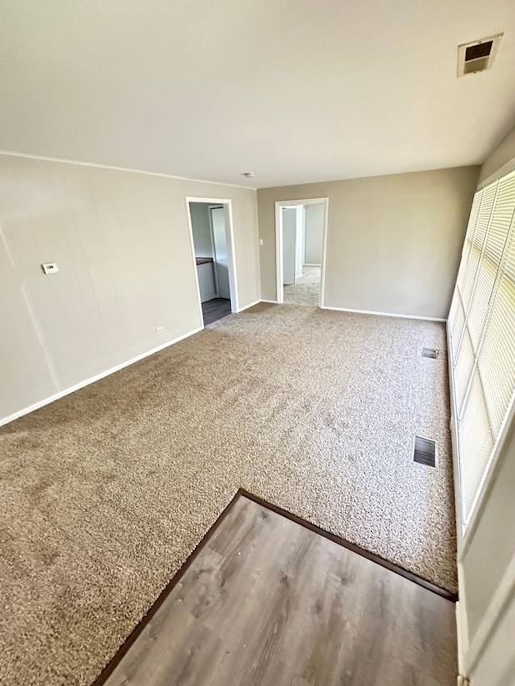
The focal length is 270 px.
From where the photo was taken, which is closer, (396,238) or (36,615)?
(36,615)

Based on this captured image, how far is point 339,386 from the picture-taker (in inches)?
111

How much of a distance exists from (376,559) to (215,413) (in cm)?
157

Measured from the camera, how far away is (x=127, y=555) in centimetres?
145

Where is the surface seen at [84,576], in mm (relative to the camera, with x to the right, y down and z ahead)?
(-872, 1178, 1371)

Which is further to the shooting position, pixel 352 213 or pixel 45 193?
pixel 352 213

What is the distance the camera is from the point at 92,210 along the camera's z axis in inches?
112

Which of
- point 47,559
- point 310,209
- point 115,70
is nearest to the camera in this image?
point 115,70

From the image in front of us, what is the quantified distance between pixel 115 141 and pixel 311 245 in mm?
8699

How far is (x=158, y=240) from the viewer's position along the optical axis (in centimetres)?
359

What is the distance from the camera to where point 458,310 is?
10.6 ft

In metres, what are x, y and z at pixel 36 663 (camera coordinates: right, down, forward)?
(-0.88, 1.28, 1.09)

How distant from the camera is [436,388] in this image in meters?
2.72

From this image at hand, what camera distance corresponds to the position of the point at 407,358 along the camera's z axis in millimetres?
3316

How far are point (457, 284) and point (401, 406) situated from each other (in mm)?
2400

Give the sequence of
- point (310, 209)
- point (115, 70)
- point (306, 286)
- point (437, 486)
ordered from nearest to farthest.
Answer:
point (115, 70) → point (437, 486) → point (306, 286) → point (310, 209)

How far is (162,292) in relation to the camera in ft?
12.5

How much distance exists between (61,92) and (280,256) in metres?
4.44

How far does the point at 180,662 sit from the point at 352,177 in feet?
17.5

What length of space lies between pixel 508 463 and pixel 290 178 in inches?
171

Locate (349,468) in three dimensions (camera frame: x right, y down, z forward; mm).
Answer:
(655, 889, 1905)

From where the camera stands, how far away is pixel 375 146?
2.53m

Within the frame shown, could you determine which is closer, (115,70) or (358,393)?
(115,70)
